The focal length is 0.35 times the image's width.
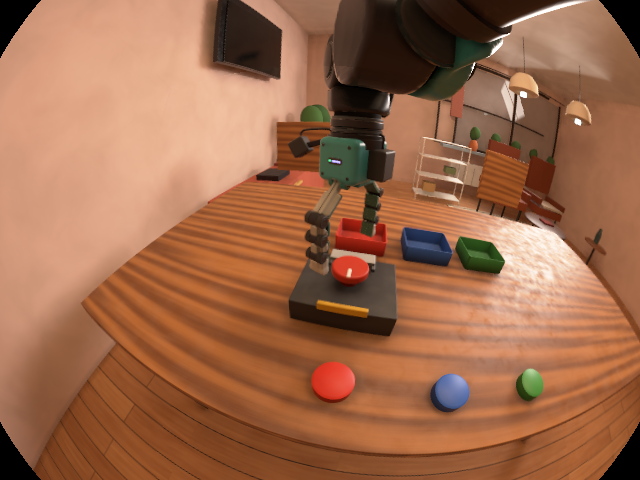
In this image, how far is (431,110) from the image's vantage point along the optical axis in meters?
3.192

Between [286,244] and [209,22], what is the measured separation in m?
2.016

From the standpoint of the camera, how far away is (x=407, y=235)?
24.20 inches

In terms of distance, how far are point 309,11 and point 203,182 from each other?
2.946m

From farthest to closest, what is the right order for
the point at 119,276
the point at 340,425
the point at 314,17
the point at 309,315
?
the point at 314,17 > the point at 119,276 > the point at 309,315 > the point at 340,425

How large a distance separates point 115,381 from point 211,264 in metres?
1.152

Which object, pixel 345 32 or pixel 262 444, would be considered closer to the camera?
pixel 345 32

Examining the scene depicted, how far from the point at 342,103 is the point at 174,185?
1585 millimetres

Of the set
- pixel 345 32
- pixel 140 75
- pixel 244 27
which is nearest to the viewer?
pixel 345 32

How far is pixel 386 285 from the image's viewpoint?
388mm

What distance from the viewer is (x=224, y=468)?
1.610 ft

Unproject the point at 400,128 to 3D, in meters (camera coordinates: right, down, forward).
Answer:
(1.474, -2.041, 3.528)

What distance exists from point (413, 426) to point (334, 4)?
3.733 m

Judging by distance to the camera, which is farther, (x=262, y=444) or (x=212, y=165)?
(x=212, y=165)

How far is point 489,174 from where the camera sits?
1195mm

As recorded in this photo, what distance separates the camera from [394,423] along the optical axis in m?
0.214

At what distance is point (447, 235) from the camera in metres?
0.666

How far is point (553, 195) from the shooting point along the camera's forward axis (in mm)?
2826

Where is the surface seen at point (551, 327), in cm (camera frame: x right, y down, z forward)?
(56.4, 21.3, 29.6)

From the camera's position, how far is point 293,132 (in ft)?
4.638

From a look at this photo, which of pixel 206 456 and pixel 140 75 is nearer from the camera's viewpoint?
pixel 206 456

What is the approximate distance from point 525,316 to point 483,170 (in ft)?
4.201

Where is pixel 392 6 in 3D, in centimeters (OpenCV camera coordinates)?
(4.0, -12.9, 6.9)
